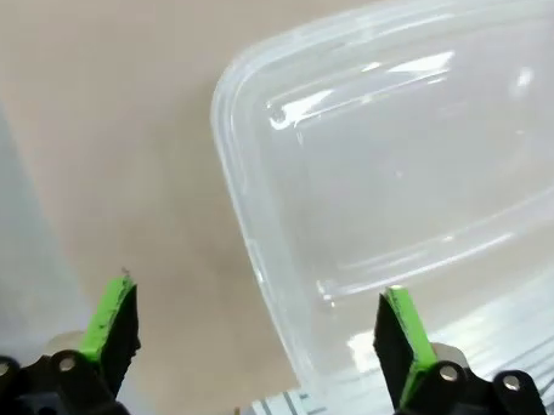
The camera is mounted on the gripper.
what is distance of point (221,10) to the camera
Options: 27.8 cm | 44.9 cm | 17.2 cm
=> 27.8 cm
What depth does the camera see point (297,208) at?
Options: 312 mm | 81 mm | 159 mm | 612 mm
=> 312 mm
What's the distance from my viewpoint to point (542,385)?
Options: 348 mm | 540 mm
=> 540 mm
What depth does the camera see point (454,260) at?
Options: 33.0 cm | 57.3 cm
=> 33.0 cm
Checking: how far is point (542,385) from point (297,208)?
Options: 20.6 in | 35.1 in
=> 20.6 in
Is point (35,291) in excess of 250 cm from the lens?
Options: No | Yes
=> No
